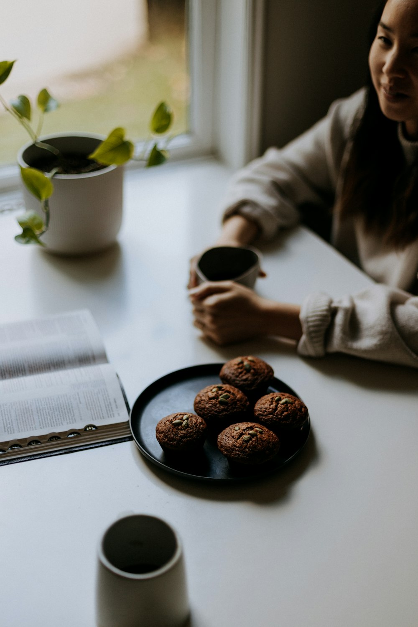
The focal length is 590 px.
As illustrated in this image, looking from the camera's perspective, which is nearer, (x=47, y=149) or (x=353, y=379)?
(x=353, y=379)

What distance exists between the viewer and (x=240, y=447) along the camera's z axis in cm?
69

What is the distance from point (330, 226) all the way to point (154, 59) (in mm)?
735

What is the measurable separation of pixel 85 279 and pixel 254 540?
0.61 metres

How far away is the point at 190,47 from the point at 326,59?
0.33 metres

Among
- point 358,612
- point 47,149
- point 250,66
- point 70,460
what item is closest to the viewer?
point 358,612

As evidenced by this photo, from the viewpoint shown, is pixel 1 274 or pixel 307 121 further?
pixel 307 121

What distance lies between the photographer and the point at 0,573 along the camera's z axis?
2.01 feet

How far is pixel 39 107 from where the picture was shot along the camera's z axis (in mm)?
1057

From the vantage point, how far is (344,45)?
140 centimetres

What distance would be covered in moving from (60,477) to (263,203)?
2.30ft

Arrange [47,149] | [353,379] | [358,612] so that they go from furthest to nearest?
[47,149], [353,379], [358,612]

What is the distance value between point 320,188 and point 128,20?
0.72 m

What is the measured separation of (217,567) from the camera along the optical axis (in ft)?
2.03

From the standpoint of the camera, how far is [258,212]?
1178mm

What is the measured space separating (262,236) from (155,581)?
2.73ft

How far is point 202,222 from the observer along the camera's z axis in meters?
1.28

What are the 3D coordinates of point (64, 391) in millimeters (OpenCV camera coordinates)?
(-202, 109, 824)

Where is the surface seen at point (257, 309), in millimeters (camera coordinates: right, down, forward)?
(78, -7, 946)

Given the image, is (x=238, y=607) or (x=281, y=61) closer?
(x=238, y=607)

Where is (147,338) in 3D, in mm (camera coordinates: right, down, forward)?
(-98, 41, 947)

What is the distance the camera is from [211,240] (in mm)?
1217

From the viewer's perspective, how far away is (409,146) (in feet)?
3.60
